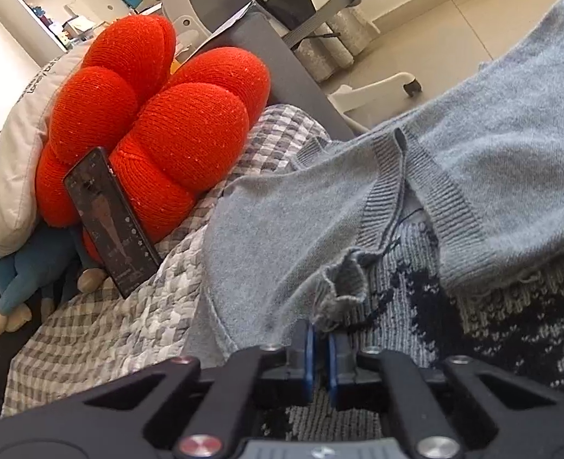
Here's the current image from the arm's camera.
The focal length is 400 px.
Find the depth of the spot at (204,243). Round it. The camera sees the spot at (204,243) at a depth of 30 cm.
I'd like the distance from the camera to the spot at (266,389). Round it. The z-distance from the camera to the spot at (266,389) is 10 cm.
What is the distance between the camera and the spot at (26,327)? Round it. The estimated depth of the spot at (26,327) from the camera is 60 cm.
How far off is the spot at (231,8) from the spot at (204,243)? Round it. Between the spot at (204,243) and the spot at (231,8), the distance is 74 cm.
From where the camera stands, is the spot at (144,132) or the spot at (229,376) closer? Of the spot at (144,132) and the spot at (229,376), the one in front from the camera's view is the spot at (229,376).
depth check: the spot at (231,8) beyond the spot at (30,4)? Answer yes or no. no
